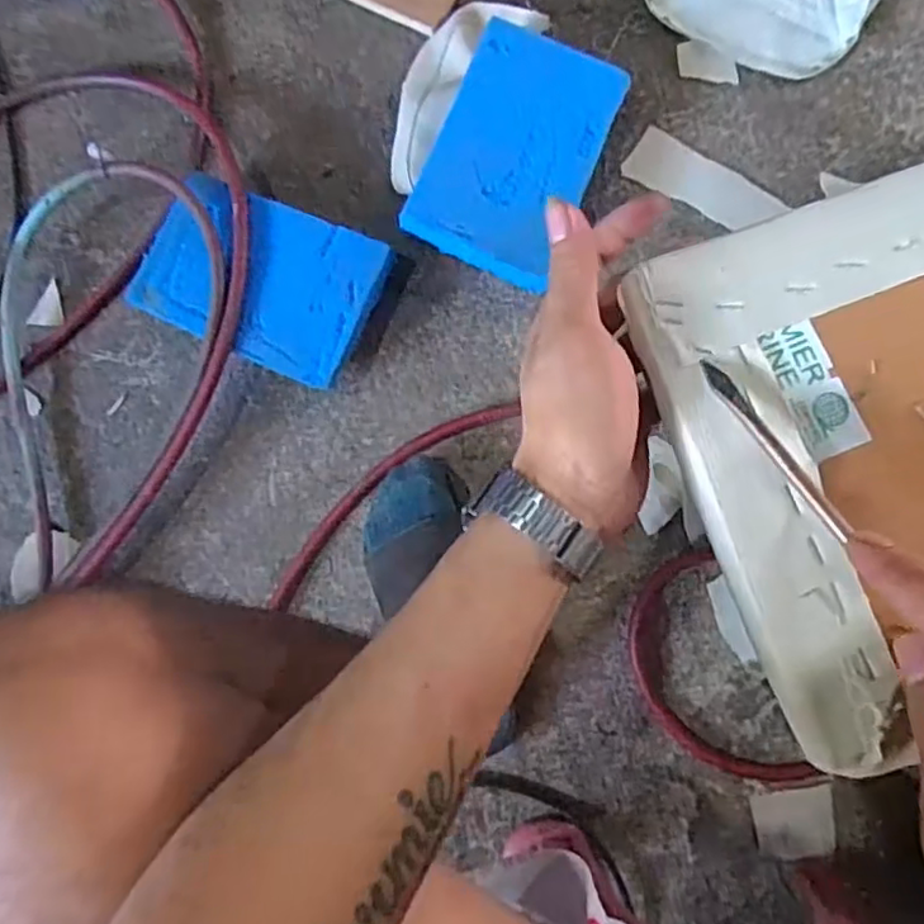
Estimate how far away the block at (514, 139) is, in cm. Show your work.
Opposite edges: (562, 43), (465, 263)
Actual size ~ 21.6 cm
Size in the image = sqrt((562 - 465)**2 + (263 - 43)**2) = 240 px
Focal length ~ 750 px
Depth = focal length * actual size / size in the image = 750 * 21.6 / 240 = 67.5 cm
